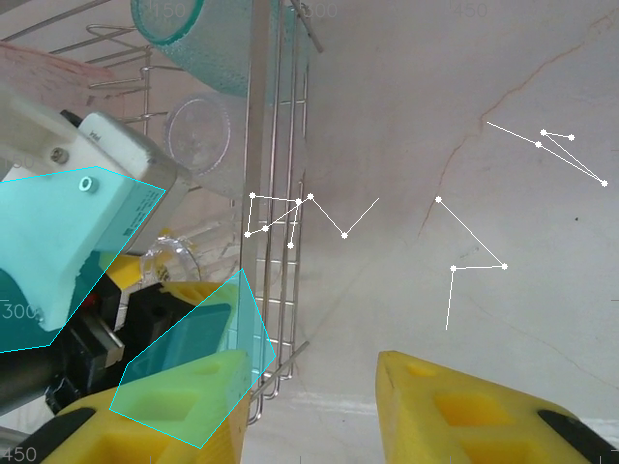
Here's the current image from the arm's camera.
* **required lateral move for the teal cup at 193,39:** left
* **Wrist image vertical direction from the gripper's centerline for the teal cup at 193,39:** up
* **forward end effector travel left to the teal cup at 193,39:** 6.3 inches
